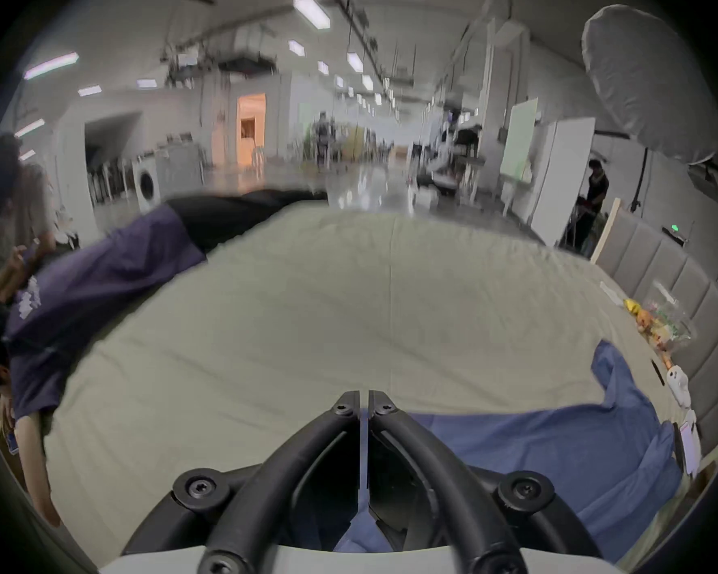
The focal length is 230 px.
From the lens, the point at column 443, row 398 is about 9.7 inches away.
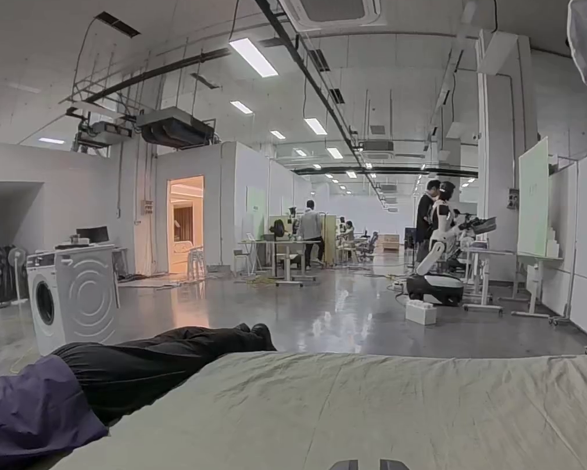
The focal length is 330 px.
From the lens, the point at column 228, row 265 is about 280.5 inches away.
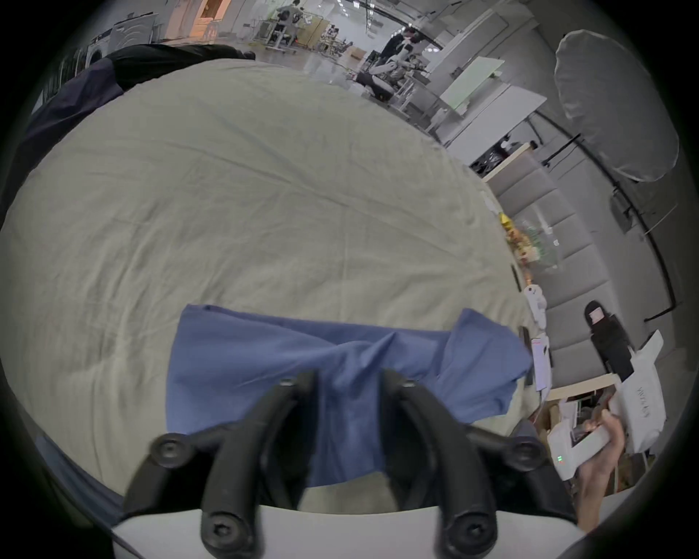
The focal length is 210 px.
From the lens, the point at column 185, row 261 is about 5.7 inches away.
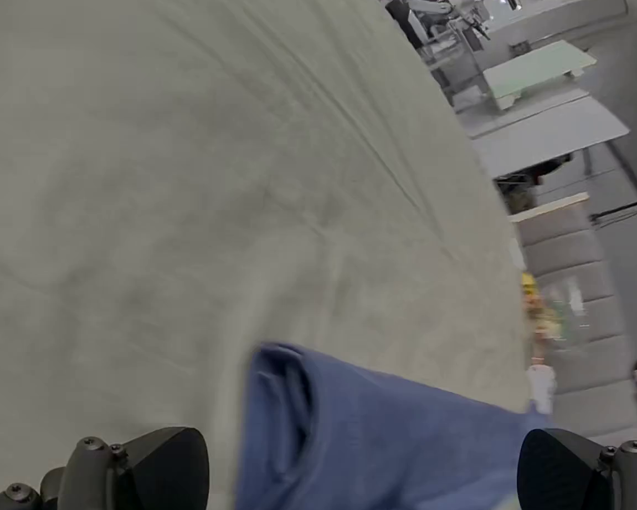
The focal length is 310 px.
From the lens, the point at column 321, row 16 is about 12.7 inches away.
